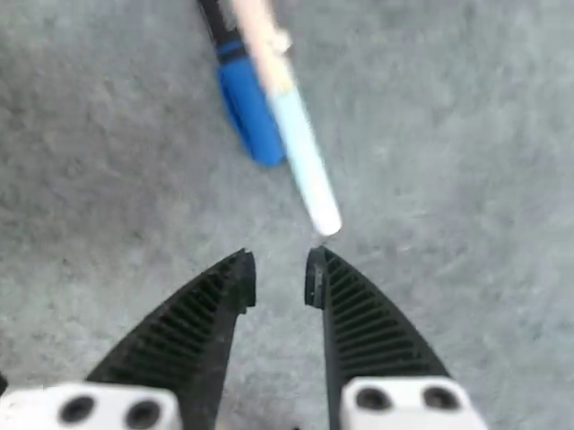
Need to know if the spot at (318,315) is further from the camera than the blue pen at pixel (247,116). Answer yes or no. yes
